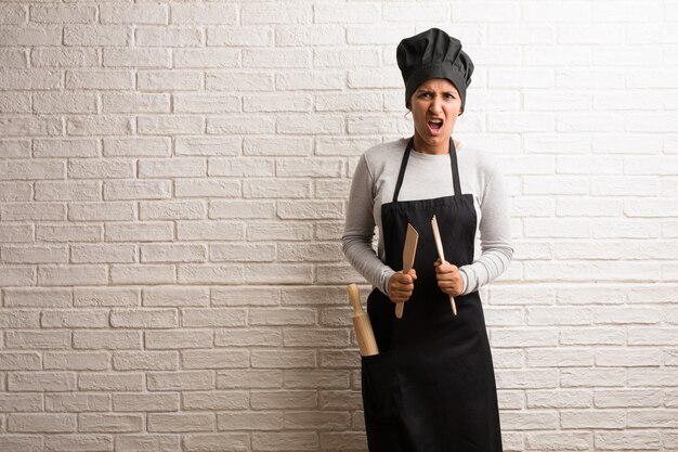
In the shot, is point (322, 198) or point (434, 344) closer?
point (434, 344)

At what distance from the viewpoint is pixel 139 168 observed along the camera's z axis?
266 centimetres

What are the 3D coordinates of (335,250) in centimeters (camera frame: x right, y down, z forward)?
(-1, 10, 267)

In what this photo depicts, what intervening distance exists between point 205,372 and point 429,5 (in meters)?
1.67

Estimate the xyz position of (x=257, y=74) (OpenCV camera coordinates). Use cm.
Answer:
(-32, -59, 264)

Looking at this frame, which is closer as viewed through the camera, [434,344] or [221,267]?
[434,344]

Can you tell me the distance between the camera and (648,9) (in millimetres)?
2633

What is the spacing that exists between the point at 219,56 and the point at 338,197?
0.72 metres

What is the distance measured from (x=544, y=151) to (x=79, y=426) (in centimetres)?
211

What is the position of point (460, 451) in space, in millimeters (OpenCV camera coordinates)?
(384, 710, 2139)

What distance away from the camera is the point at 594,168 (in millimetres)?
2650

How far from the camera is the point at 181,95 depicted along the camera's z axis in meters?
2.65

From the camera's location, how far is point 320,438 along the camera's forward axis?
267 cm

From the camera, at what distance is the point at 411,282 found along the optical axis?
205 centimetres

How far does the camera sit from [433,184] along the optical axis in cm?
221

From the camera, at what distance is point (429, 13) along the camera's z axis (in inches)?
103

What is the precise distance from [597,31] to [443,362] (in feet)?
4.73

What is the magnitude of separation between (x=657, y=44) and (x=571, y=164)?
0.57 m

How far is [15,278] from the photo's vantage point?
2652 mm

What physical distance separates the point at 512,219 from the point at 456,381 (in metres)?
0.78

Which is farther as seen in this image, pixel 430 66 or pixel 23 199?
pixel 23 199
